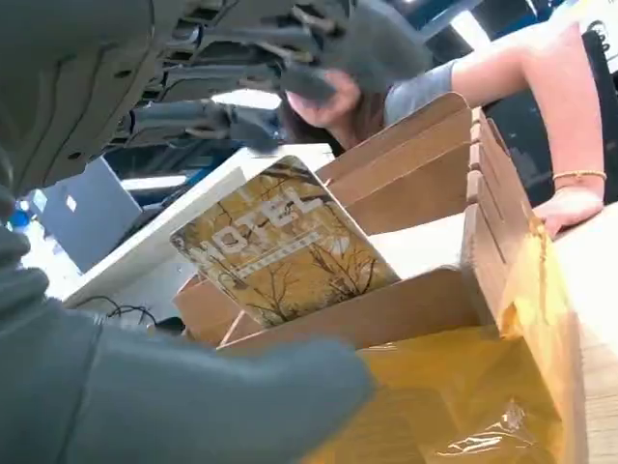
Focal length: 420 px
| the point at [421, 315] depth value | 10.7 cm. |
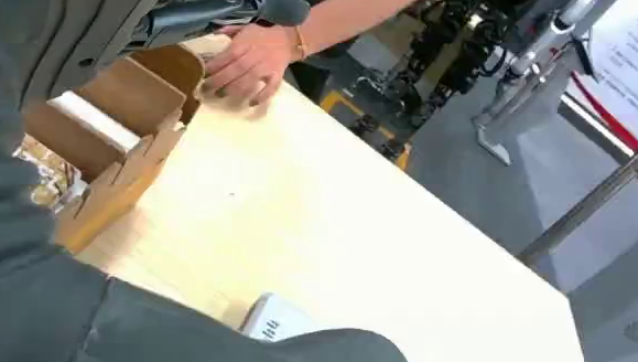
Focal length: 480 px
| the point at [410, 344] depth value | 44.2 cm. |
